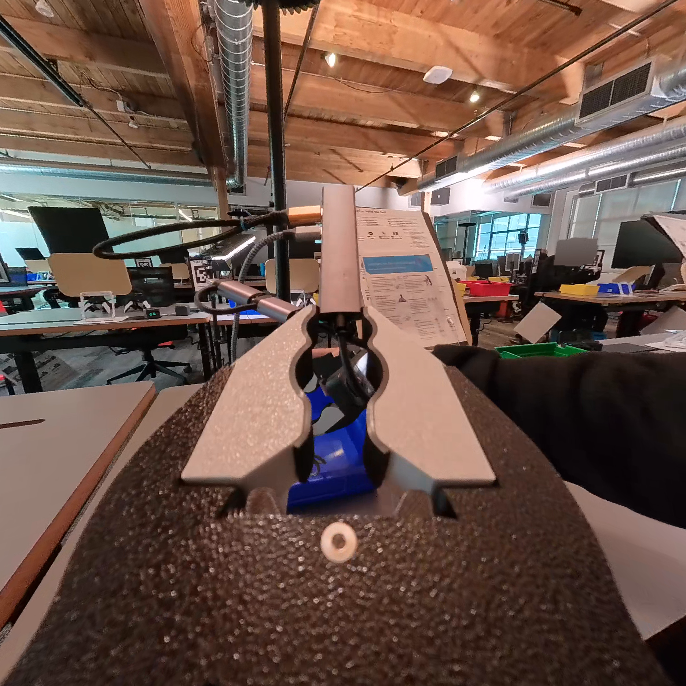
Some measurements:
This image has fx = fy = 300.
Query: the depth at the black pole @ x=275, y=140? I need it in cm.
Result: 92.7 centimeters
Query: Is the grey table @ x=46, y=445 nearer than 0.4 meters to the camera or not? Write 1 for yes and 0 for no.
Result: 0
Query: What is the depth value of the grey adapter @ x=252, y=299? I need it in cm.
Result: 16.0 centimeters
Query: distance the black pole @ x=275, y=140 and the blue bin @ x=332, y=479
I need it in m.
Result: 0.999 meters
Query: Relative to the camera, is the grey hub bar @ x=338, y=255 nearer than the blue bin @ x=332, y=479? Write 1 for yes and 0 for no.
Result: 1
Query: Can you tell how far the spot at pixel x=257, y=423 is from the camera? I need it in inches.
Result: 3.0 inches
